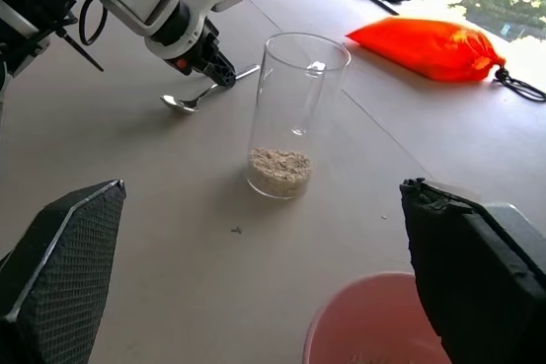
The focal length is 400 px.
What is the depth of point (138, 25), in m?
0.346
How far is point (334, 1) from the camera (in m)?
0.758
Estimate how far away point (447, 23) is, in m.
0.545
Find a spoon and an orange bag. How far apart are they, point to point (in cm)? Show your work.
Spoon: at (186, 108), depth: about 43.2 cm
Orange bag: at (444, 51), depth: about 52.8 cm
Gap in the image plane: about 35.0 cm
Depth gap = 52.8 - 43.2 = 9.6 cm
Total distance = sqrt(gap in the image plane^2 + depth gap^2) = sqrt(35.0^2 + 9.6^2) = 36.3 cm
